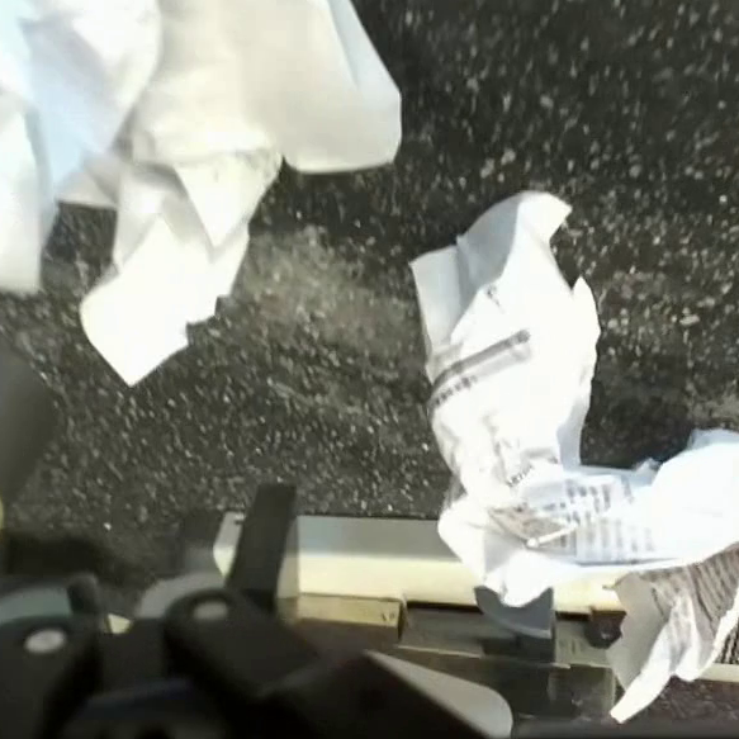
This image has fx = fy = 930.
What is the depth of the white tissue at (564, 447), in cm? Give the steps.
Real size ≈ 14.0 cm
Opposite edges: (416, 260), (719, 642)
Apparent size = sqrt((719 - 416)^2 + (642 - 260)^2) = 488 px
Distance from the camera = focal length * real size / apparent size = 930 * 14.0 / 488 = 26.7 cm
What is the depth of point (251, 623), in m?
0.11
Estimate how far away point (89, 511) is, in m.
0.41
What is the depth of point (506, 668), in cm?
37.1
